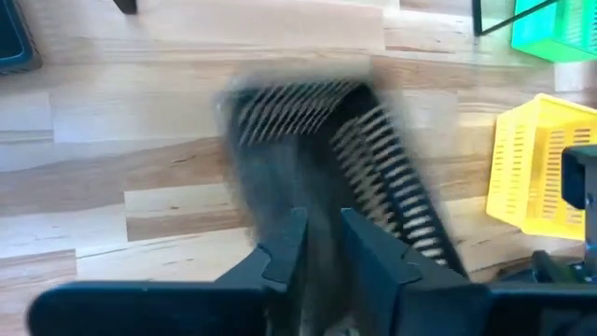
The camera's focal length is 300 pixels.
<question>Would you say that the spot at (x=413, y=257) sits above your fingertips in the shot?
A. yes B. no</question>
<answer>B</answer>
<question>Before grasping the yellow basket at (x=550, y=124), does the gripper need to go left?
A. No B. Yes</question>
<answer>A</answer>
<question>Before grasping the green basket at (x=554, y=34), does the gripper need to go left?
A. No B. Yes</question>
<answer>A</answer>
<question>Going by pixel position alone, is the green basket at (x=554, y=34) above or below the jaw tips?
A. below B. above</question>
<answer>B</answer>
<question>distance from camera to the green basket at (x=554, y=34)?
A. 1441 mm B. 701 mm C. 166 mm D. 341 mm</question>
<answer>D</answer>
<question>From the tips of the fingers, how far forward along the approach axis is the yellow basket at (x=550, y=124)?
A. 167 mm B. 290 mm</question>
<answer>B</answer>
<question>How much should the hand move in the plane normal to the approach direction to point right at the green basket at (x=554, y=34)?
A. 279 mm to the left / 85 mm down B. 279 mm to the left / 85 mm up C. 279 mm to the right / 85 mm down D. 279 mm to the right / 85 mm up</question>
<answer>D</answer>
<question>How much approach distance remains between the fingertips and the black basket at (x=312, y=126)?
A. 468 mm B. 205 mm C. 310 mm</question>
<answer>B</answer>
